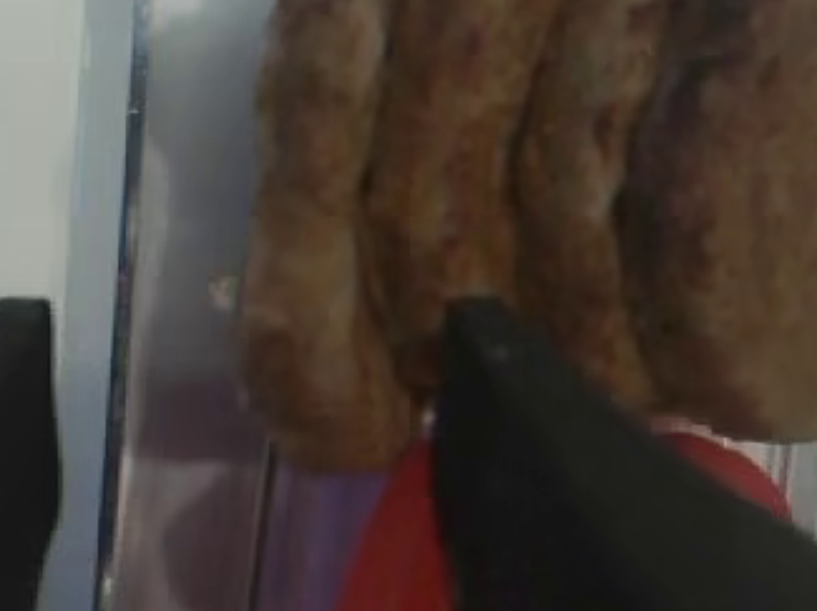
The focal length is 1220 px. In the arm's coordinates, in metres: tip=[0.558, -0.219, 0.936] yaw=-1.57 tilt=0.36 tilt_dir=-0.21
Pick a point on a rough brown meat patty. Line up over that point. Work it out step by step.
Rough brown meat patty: pixel (330, 401)
Going straight down, the gripper lands at: (228, 326)
Offset right in the image ≈ 0.013 m
Offset up in the image ≈ -0.010 m
Image right, in the arm's axes = (cos(yaw), sin(yaw)) = (cos(-1.57), sin(-1.57)) = (0.001, -1.000)
Image up, in the arm's axes = (-sin(yaw), cos(yaw)) = (1.000, 0.001)
Move = offset right × image right + offset up × image up = 0.013 × (0.001, -1.000) + (-0.010) × (1.000, 0.001) = (-0.010, -0.013) m
Target = tip + move = (0.558, -0.219) + (-0.010, -0.013) = (0.548, -0.232) m
Distance to move = √((-0.010)² + (-0.013)²) = 0.016 m
Already lined up (within 0.02 m)? 0.016 < 0.02, so yes
